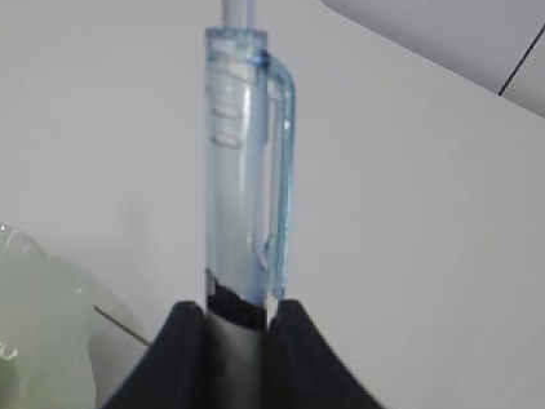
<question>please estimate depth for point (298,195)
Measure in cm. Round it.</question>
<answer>61 centimeters.</answer>
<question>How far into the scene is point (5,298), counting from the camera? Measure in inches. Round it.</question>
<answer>About 17 inches.</answer>
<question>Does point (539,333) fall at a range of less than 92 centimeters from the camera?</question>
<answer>yes</answer>
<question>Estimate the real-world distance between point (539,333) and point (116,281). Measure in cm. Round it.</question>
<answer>Somewhere around 36 centimeters.</answer>
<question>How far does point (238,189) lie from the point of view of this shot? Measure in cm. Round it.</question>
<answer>About 11 centimeters from the camera.</answer>
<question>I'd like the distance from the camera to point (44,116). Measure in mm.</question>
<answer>Roughly 585 millimeters from the viewpoint.</answer>
